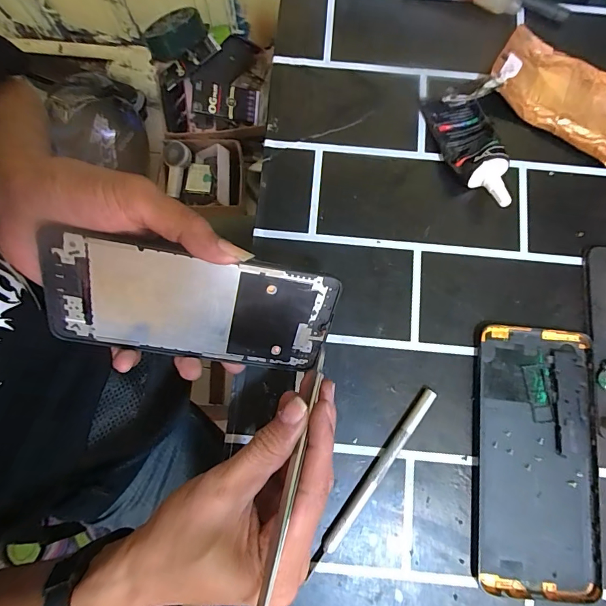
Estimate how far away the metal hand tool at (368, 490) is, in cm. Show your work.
Edge pixels: (431, 390), (307, 575)
Actual size parallel to the image plane: about 14.1 cm
Apparent size = sqrt((431 - 307)^2 + (575 - 390)^2) = 223 px
Focal length: about 400 px
Depth = focal length * actual size / apparent size = 400 * 14.1 / 223 = 25.3 cm
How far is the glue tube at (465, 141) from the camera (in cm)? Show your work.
Edge pixels: (443, 93), (504, 207)
Actual size parallel to the image plane: about 9.2 cm
Apparent size = sqrt((504 - 443)^2 + (207 - 93)^2) = 129 px
Depth = focal length * actual size / apparent size = 400 * 9.2 / 129 = 28.5 cm
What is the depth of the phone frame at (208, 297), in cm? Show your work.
Edge pixels: (42, 278), (332, 320)
Actual size parallel to the image plane: about 17.1 cm
Apparent size = sqrt((332 - 42)^2 + (320 - 278)^2) = 293 px
Depth = focal length * actual size / apparent size = 400 * 17.1 / 293 = 23.3 cm
